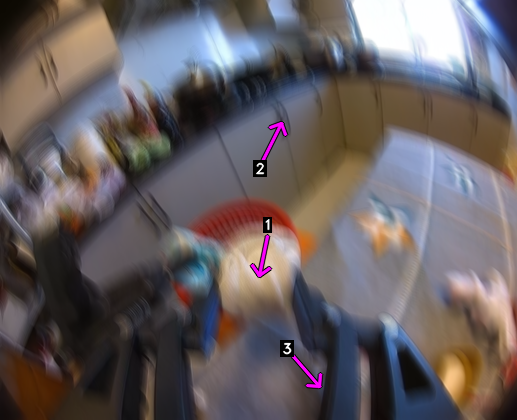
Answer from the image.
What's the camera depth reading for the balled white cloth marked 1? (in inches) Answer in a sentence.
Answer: The distance between the lens and the balled white cloth marked 1 is 4.0 in.
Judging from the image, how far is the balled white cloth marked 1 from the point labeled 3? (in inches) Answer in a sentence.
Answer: Taking depth into account, the balled white cloth marked 1 and the point labeled 3 are 6.1 in apart.
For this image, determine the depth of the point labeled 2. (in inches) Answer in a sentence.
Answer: The camera sees the point labeled 2 at a depth of 37.8 in.
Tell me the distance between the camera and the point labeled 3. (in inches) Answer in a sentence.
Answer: Measured from the camera, the point labeled 3 is 5.5 in away.
